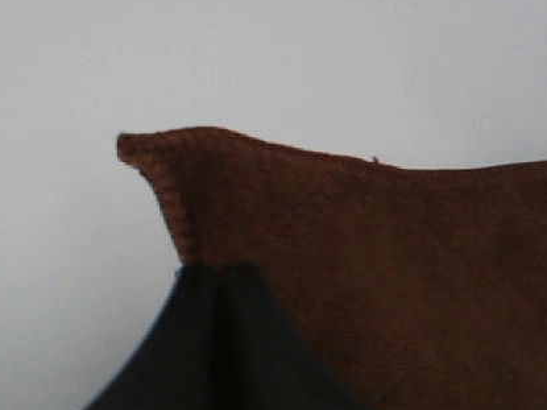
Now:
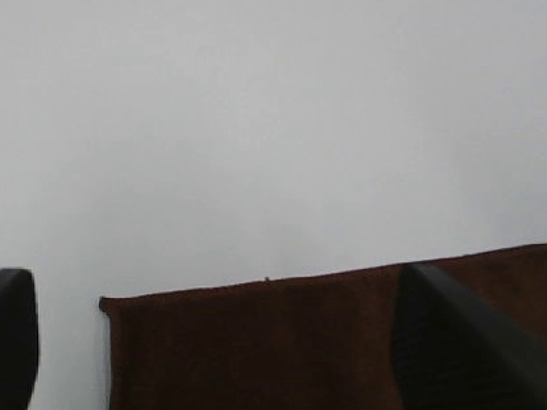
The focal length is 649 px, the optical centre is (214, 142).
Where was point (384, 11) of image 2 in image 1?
[372, 4]
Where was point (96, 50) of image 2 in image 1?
[69, 67]
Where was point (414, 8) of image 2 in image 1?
[403, 0]
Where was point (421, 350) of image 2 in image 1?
on the gripper
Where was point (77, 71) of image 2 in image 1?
[48, 89]
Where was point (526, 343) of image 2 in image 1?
on the gripper
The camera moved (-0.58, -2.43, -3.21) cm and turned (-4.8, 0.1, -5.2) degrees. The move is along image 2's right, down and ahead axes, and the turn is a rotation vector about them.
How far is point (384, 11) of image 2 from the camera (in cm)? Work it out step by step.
Same point in image 1: (372, 4)
Lens distortion: small
Corrected for the turn = (372, 4) rotated by (4.8, -0.1, 5.2) degrees = (389, -39)
Shift in y = -39 - 11 = -50 px
Pixels from centre = -39 - 142 = -181 px
Depth = (focal length × move down - pixels from centre × move ahead) / shift = (649 × (-2.43) - (-181) × (-3.21)) / (-50) = (-1577.07 - 581.01) / (-50) = -2158.08 / (-50) = 43.2 cm
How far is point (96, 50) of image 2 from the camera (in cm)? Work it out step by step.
Same point in image 1: (69, 67)
Lens distortion: small
Corrected for the turn = (69, 67) rotated by (4.8, -0.1, 5.2) degrees = (76, -2)
Shift in y = -2 - 50 = -52 px
Pixels from centre = -2 - 142 = -144 px
Depth = (focal length × move down - pixels from centre × move ahead) / shift = (649 × (-2.43) - (-144) × (-3.21)) / (-52) = (-1577.07 - 462.24) / (-52) = -2039.31 / (-52) = 39.2 cm
